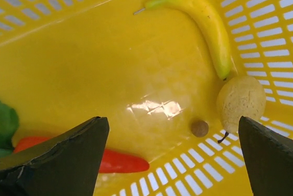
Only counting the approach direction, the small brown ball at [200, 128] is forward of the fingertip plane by 3.9 inches.
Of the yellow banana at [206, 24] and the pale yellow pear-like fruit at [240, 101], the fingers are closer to the pale yellow pear-like fruit.
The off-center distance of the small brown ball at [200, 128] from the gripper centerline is 1.7 inches to the right.
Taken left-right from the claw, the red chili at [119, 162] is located 2.9 inches to the left.
